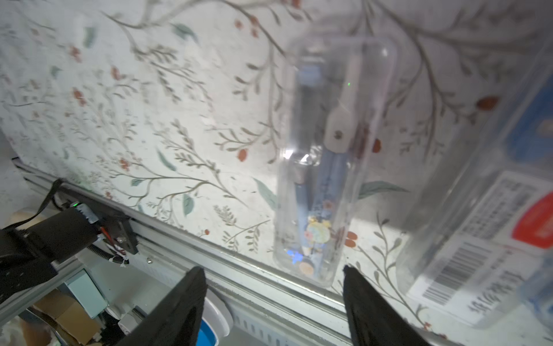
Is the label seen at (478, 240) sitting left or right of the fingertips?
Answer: right
